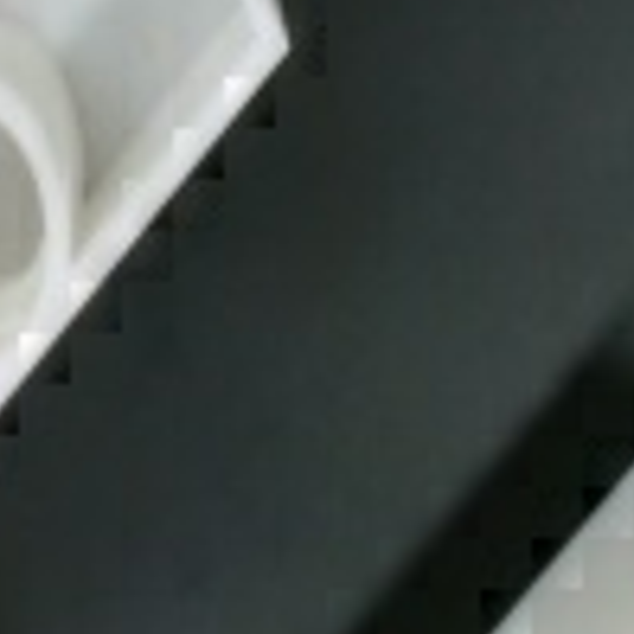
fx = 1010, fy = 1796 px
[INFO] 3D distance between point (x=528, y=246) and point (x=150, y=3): 8.0 centimeters.
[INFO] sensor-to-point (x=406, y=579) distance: 21.9 centimeters.
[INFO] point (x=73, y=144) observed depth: 18.3 centimeters.
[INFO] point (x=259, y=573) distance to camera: 21.6 centimeters.
